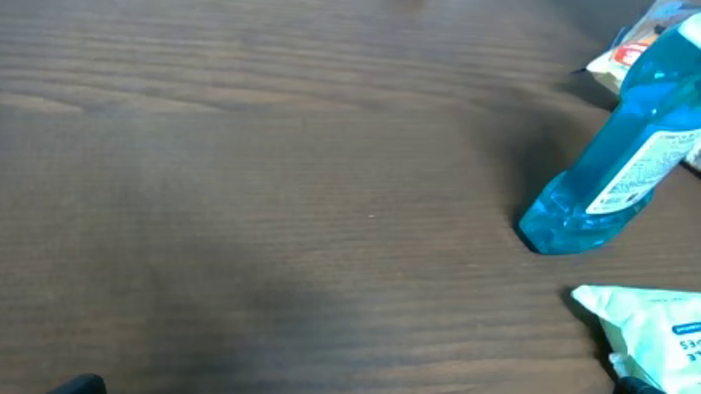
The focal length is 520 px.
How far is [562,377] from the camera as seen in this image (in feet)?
0.758

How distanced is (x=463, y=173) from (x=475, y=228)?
40 millimetres

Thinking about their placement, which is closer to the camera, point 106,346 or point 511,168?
point 106,346

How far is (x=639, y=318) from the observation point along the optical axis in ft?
0.767

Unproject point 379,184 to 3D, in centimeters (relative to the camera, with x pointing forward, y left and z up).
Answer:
(28.5, -1.6, 0.7)

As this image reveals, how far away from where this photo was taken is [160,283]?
0.223m

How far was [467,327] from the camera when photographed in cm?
23.9

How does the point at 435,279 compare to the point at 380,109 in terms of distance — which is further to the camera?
the point at 380,109

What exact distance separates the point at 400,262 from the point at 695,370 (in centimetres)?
13.5

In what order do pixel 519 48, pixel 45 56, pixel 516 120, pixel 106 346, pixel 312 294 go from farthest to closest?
1. pixel 519 48
2. pixel 516 120
3. pixel 45 56
4. pixel 312 294
5. pixel 106 346

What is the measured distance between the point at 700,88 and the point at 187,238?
0.219 meters

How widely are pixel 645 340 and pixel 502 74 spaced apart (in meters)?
0.214

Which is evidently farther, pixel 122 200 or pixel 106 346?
pixel 122 200

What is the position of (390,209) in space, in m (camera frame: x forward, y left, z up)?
(0.275, -0.021, -0.007)

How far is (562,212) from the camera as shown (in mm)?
254

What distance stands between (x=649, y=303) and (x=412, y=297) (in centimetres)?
11.1

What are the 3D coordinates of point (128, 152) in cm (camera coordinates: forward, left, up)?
(26.5, 11.3, 2.3)

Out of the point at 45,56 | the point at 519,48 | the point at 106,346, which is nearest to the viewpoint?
the point at 106,346

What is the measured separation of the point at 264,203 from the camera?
26.1 centimetres

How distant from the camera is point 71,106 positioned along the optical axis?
0.908ft

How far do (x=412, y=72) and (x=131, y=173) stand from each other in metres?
0.194

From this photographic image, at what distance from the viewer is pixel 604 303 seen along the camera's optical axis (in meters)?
0.243

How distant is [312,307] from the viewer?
230 millimetres
